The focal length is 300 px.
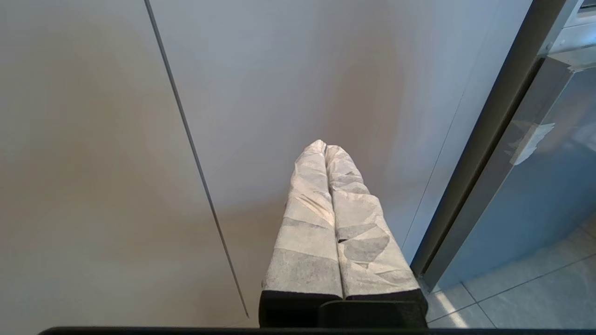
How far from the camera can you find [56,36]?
0.918ft

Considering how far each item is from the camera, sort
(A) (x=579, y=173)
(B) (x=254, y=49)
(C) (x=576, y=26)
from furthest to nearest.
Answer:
(A) (x=579, y=173) > (C) (x=576, y=26) > (B) (x=254, y=49)

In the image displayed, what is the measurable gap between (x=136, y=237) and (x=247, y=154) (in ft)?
0.725

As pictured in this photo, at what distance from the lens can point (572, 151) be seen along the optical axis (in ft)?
2.089

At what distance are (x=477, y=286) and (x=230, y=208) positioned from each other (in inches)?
36.89

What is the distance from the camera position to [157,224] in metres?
0.480

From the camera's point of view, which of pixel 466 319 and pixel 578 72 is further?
pixel 466 319

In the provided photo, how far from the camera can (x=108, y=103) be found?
33.4 centimetres

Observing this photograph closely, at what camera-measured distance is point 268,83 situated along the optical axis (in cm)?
38.8

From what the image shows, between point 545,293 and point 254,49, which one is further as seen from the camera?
point 545,293

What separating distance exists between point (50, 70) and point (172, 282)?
1.423 ft

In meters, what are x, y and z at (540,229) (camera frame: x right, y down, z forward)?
(0.748, 0.179, 0.925)

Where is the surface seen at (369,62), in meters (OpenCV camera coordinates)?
(0.103, -0.149, 0.423)

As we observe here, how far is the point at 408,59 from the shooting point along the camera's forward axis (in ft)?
1.455

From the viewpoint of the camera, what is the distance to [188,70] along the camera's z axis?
34.2 centimetres

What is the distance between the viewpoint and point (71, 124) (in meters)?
0.334

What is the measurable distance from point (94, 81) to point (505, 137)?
2.222 feet

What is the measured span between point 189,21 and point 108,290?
48.8 centimetres

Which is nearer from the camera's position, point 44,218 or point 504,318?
point 44,218

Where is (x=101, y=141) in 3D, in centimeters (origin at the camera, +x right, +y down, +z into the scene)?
(-22.6, -3.4, 35.9)

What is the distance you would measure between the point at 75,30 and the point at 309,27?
23.5cm

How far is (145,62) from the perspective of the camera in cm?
32.0

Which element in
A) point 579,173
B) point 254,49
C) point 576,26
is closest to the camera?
point 254,49
